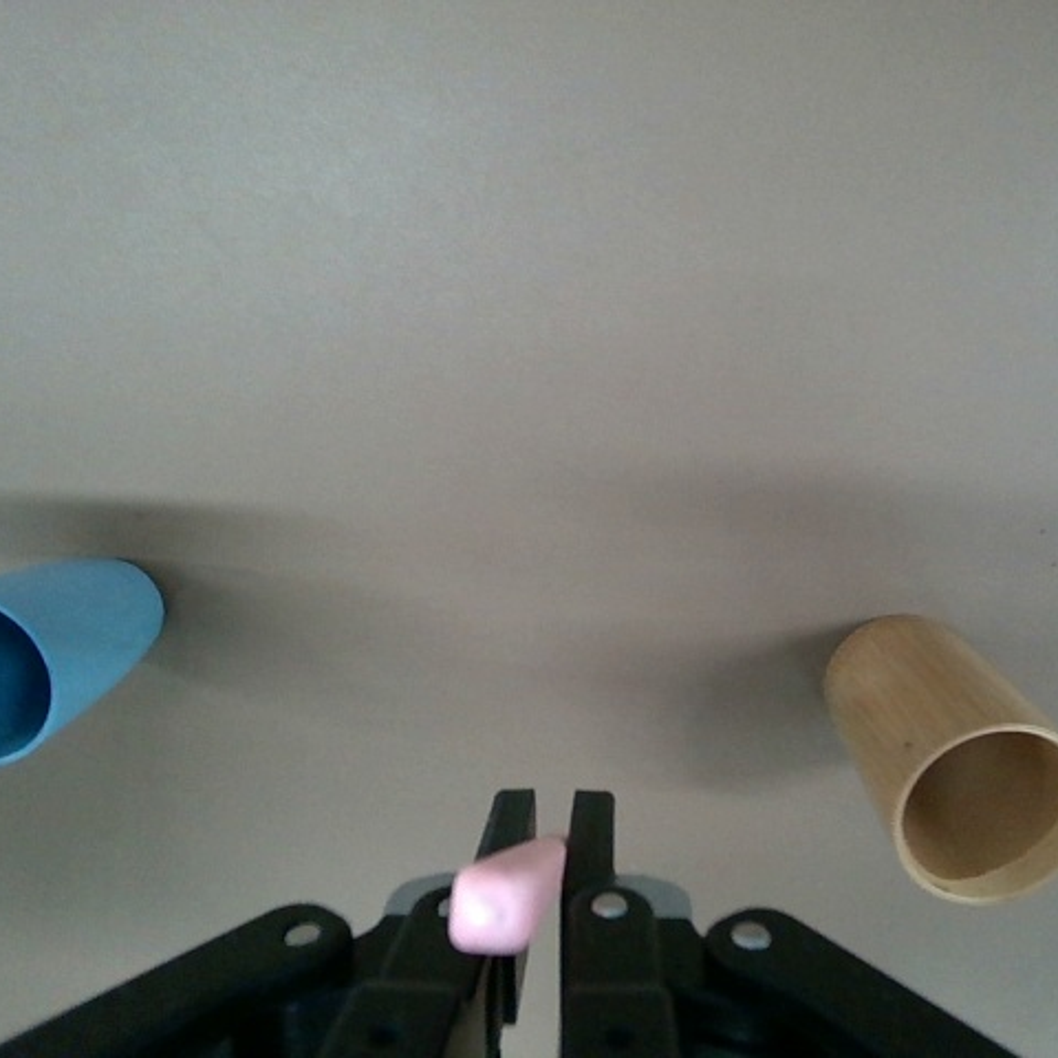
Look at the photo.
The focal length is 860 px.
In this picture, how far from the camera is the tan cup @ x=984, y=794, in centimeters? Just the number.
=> 38.9
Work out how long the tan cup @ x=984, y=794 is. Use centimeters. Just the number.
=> 13.9
